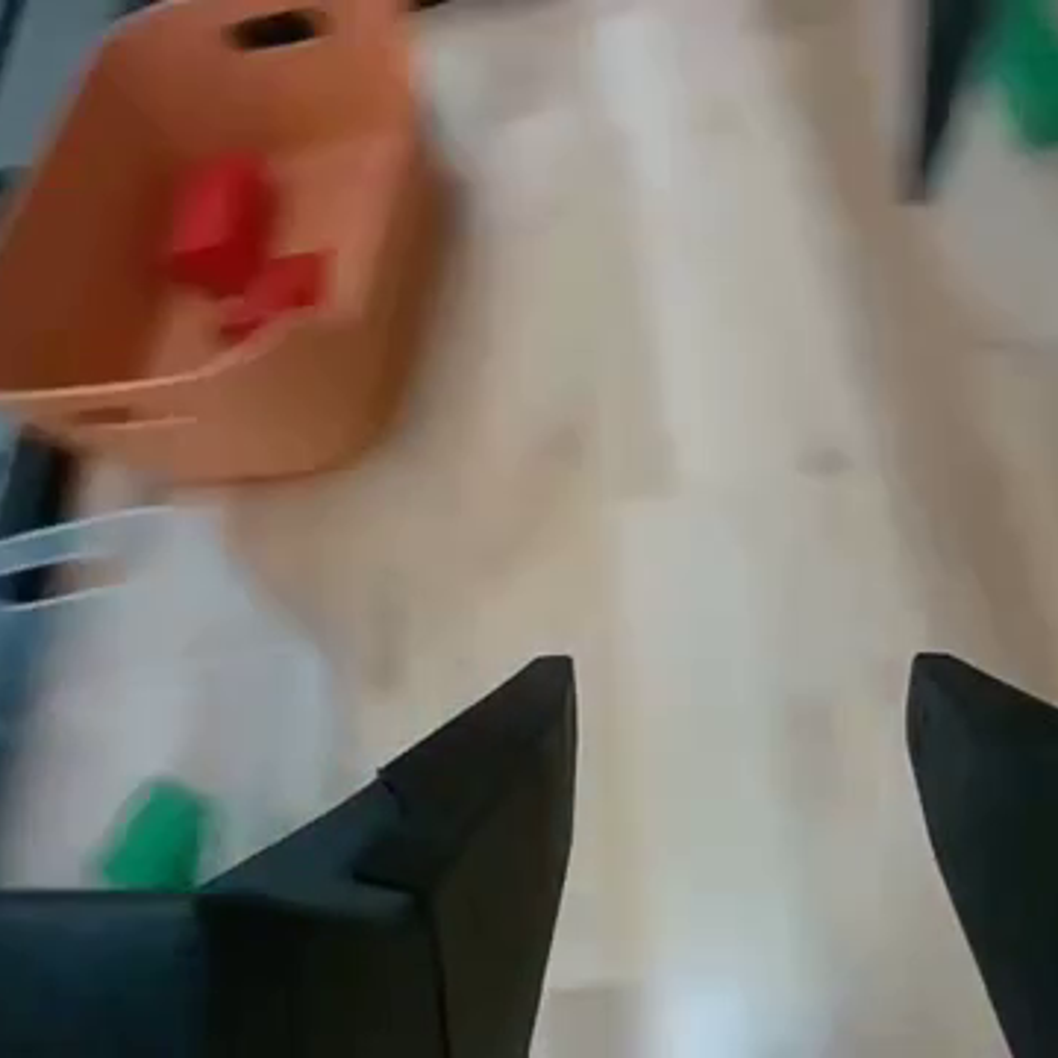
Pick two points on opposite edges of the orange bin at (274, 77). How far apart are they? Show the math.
Real size ≈ 15.8 cm
Edge pixels: (31, 179), (437, 277)
Size in the image = √((437 - 31)² + (277 - 179)²) = 418 px
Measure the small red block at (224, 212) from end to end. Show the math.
Real size ≈ 6.2 cm
Edge pixels: (206, 293), (238, 156)
Size in the image = √((238 - 206)² + (293 - 156)²) = 141 px
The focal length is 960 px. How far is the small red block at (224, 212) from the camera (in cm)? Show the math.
Depth = focal length × real size / size in the image = 960 × 6.2 / 141 = 42.2 cm
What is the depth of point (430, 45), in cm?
46.1
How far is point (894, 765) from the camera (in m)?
0.262
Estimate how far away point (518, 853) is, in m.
0.077
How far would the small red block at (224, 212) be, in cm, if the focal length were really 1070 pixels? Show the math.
Depth = focal length × real size / size in the image = 1070 × 6.2 / 141 = 47.0 cm
